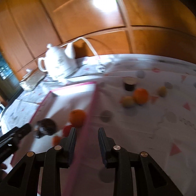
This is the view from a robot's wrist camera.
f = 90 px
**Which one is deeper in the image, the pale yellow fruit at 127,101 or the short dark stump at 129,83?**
the short dark stump

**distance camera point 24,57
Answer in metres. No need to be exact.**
0.65 m

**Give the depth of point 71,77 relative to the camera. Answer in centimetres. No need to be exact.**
41 cm

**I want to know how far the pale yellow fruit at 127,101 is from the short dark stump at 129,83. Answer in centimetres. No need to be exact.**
6 cm

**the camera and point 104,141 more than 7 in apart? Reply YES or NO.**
NO

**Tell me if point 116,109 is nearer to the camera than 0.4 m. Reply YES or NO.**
YES

